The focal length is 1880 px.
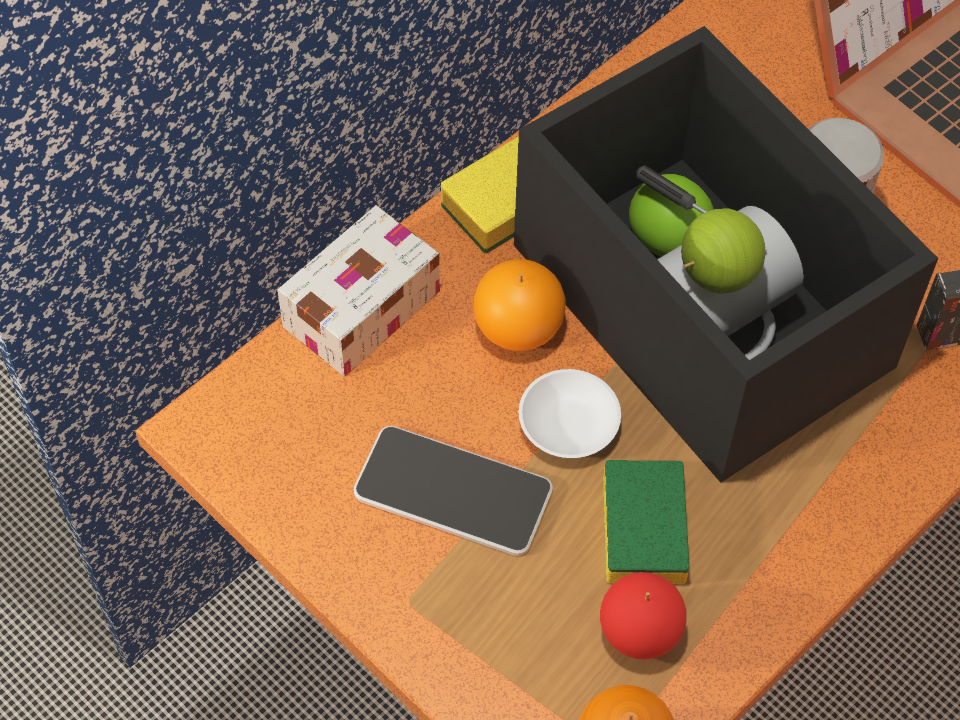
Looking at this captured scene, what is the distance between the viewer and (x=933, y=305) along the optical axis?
1633mm

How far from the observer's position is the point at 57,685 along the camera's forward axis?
2.405 meters

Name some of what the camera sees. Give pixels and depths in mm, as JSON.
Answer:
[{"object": "box", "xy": [359, 290], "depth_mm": 1624}, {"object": "bowl", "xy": [569, 413], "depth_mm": 1629}]

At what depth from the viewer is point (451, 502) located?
157.8 centimetres

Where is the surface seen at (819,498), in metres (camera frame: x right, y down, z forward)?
(0.287, 0.117, 1.593)

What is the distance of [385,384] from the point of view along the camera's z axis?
5.405 ft

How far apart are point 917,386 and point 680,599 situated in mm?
325

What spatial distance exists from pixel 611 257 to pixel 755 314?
150mm

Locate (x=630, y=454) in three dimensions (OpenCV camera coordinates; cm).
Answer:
(12.9, 8.1, 161.3)

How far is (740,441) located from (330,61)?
1.940 ft

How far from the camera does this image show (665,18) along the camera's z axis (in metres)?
1.872

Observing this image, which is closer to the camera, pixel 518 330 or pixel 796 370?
pixel 796 370

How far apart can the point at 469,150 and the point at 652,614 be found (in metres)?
0.861

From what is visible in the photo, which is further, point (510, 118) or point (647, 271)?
point (510, 118)

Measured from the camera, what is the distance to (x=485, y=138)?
86.73 inches

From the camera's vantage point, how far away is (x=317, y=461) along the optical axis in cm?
160.7

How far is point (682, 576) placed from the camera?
1535mm

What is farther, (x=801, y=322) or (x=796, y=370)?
(x=801, y=322)
